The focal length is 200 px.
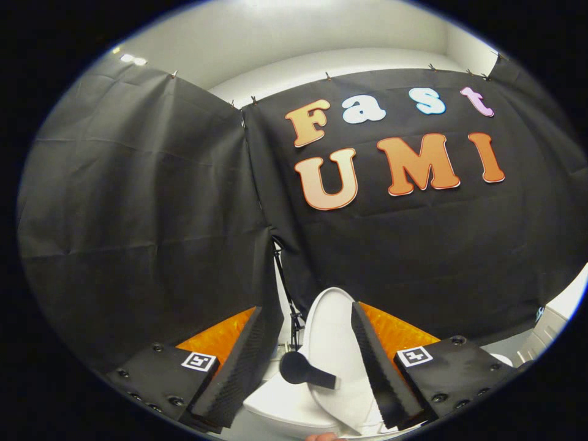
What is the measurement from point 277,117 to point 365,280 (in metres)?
1.29

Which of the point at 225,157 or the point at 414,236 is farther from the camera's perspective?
the point at 225,157

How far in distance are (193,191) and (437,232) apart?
1.16m

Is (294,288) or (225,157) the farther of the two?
(294,288)

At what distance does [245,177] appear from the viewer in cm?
115.8

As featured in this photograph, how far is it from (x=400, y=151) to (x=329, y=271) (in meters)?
0.86

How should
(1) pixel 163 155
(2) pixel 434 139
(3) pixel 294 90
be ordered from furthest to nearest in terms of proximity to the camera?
(3) pixel 294 90
(2) pixel 434 139
(1) pixel 163 155

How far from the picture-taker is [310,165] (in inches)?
42.93

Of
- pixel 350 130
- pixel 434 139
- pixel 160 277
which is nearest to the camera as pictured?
pixel 160 277

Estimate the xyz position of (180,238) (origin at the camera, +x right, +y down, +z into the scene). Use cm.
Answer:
(-42.8, 7.2, 66.5)

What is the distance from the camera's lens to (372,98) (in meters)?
0.91

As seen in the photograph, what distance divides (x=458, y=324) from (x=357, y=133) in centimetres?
142.8

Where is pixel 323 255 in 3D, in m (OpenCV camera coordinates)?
(0.170, 0.228, 1.129)

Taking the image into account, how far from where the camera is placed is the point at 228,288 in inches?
31.83

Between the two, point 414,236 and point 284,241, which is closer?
point 414,236

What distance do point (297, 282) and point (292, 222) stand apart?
44.8 centimetres

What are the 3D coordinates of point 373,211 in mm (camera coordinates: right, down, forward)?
(398, -54, 954)

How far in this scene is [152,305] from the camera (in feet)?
1.56

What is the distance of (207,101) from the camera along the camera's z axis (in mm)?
929

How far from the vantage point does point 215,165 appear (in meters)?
0.94

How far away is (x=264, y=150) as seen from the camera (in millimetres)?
1219

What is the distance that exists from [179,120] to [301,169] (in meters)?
0.74

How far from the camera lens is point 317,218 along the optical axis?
1110mm
